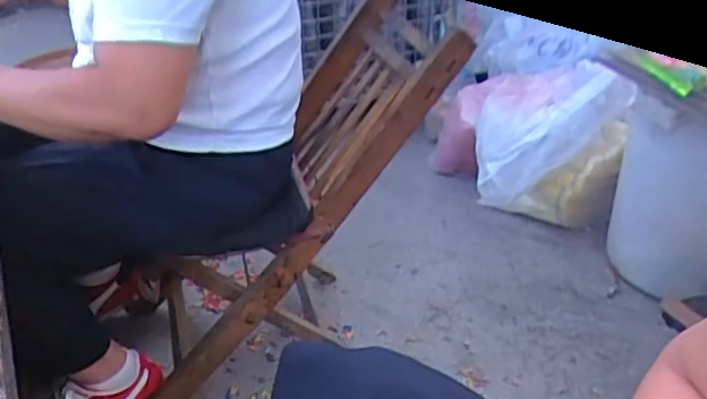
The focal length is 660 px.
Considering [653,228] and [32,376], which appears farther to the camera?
[653,228]

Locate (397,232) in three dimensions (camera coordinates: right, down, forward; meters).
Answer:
(0.104, 0.080, 1.572)

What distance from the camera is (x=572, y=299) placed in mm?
1375

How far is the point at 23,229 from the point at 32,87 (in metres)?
0.225

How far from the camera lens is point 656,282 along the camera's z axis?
1.323 metres

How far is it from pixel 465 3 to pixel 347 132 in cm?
103.2

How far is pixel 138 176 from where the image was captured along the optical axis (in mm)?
853

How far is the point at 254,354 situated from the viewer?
1228mm

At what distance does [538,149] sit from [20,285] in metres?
1.039

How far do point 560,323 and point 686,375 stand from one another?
967mm

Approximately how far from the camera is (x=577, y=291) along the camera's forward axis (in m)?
1.398

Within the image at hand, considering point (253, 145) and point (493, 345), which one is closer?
point (253, 145)

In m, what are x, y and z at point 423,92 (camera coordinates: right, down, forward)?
(0.097, -0.149, 0.911)

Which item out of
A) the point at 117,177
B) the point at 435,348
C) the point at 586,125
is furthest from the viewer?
the point at 586,125

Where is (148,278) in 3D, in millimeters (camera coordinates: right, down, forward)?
(-300, 115, 963)

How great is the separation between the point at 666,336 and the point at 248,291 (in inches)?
32.74

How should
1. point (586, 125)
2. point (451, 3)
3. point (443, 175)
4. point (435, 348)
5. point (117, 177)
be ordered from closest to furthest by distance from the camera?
1. point (117, 177)
2. point (435, 348)
3. point (586, 125)
4. point (443, 175)
5. point (451, 3)

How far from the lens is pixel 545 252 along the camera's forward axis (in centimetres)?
149.1

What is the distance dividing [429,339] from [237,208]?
0.518 meters

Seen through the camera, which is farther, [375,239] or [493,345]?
[375,239]

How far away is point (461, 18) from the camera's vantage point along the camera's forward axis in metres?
1.931

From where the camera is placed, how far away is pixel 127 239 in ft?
2.908

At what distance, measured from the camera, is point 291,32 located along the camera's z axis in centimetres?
88.5
